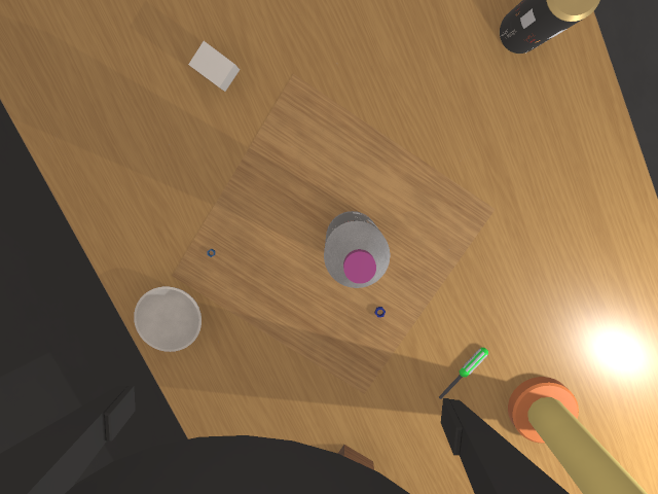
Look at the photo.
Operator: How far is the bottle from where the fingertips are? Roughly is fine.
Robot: 31 centimeters
